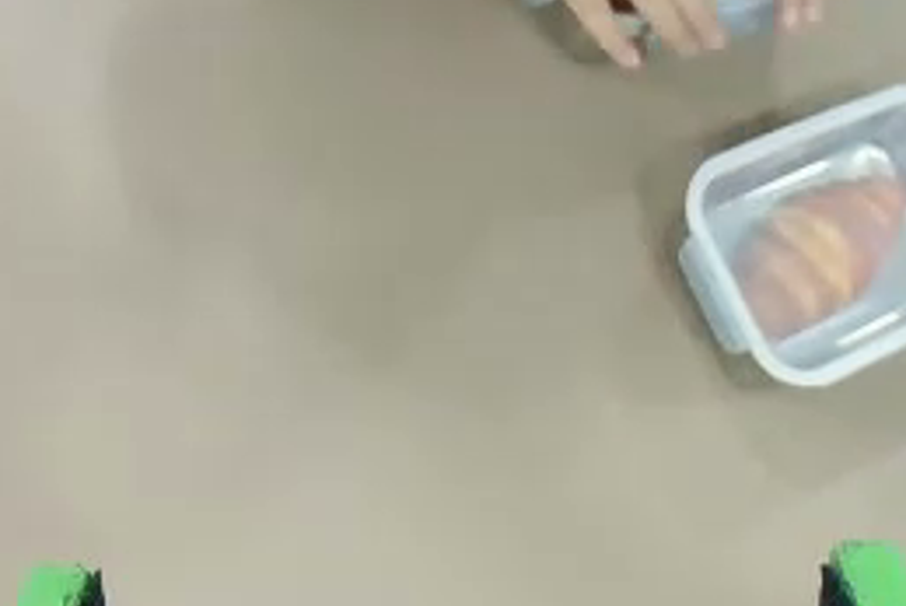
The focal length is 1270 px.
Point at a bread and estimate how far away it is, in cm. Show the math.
Pixel: (820, 250)
Edge pixels: (801, 197), (853, 300)
Apparent size = sqrt((853 - 801)^2 + (300 - 197)^2) = 115 px
Real size ≈ 6.4 cm
Distance from the camera = focal length * real size / apparent size = 1270 * 6.4 / 115 = 70.7 cm
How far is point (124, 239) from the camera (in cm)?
64.4
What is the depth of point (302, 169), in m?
0.677
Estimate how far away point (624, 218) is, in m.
0.709
